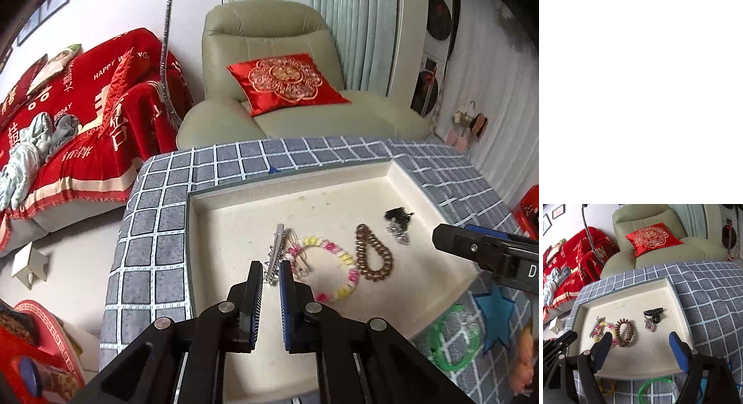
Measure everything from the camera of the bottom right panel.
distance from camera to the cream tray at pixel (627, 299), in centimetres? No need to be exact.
about 26 centimetres

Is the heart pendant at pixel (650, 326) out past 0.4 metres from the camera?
no

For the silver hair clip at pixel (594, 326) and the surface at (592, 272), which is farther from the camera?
the surface at (592, 272)

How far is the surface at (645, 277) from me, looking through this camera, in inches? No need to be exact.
about 12 inches

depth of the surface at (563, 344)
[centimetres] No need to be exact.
about 11 centimetres

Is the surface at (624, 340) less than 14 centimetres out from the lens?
no

